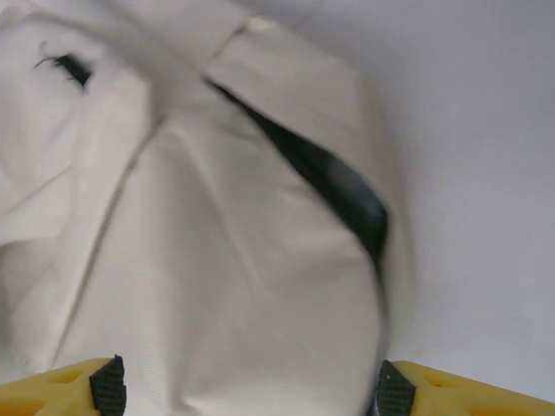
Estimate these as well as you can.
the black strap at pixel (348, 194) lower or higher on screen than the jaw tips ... Higher.
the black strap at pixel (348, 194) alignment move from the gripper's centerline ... Right: 5 centimetres / up: 0 centimetres.
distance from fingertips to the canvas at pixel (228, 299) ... 10 centimetres.
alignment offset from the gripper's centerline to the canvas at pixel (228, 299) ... Left: 1 centimetre / down: 4 centimetres.
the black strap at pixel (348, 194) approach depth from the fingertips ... 13 centimetres.
